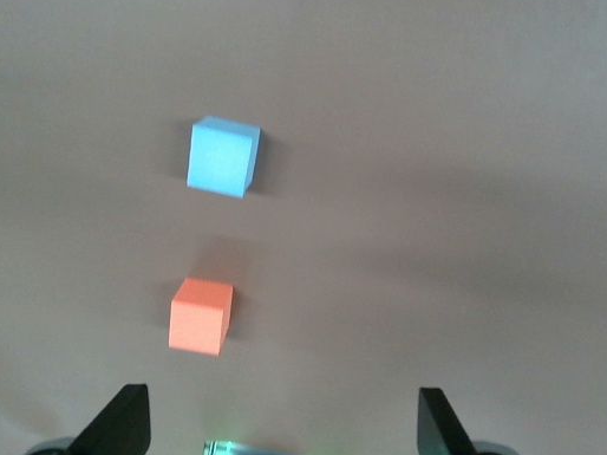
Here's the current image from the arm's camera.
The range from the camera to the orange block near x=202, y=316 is 0.528m.
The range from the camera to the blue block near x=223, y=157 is 0.459m.
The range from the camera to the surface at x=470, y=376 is 0.618m.
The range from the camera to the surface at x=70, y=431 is 0.690m.
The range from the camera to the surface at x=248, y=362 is 0.625m.
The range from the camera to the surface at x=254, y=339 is 0.611m.
